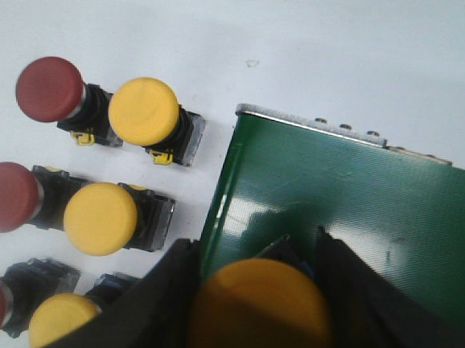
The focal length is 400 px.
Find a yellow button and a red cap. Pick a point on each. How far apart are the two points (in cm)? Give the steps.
Yellow button: pixel (100, 213), depth ≈ 20.4 cm
Red cap: pixel (49, 84), depth ≈ 21.8 cm
Difference across the image ≈ 7.7 cm
Depth difference = 21.8 − 20.4 = 1.4 cm
Straight-line distance = √(difference across the image² + depth difference²) = √(7.7² + 1.4²) = 7.8 cm
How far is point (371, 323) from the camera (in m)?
0.070
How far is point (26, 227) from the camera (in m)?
0.288
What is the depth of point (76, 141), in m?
0.255
